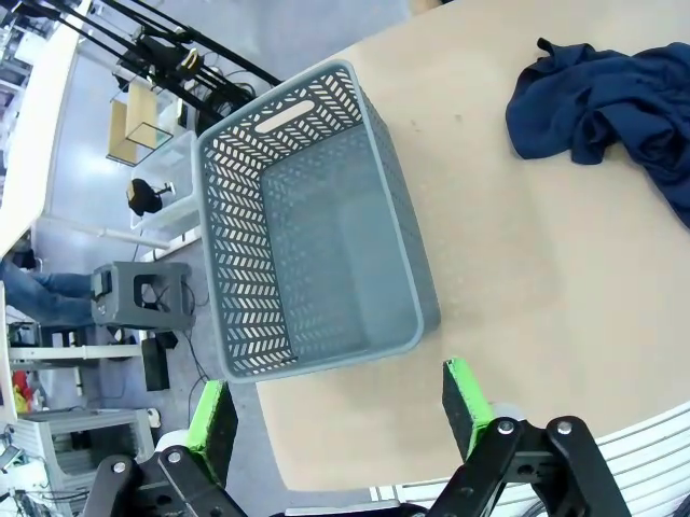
Query: depth check: the worktop at x=560, y=269 vs the empty grey basket at x=314, y=226, which is farther
Result: the empty grey basket
Query: how far between the spot at pixel x=251, y=404 and the worktop at x=560, y=269
Report lengths in millimetres.
Result: 1485 millimeters
Query: Is the gap between the camera and the spot at pixel x=251, y=404 smaller than 980 millimeters? Yes or no?
Result: no
Query: what is the distance from camera to the spot at pixel x=189, y=198 minus the distance to the spot at pixel x=666, y=394
Report lengths in millimetres.
Result: 1422 millimeters
Query: Which lies at the greater depth: the spot at pixel x=289, y=434 or the spot at pixel x=63, y=419?
Result: the spot at pixel x=63, y=419
Query: How far back from the lens is the spot at pixel x=101, y=374? Report lengths in millimetres.
Result: 2207 millimeters
Query: Given 700 millimeters, is the spot at pixel x=435, y=32 nearer the camera than that? Yes or no?
Result: yes
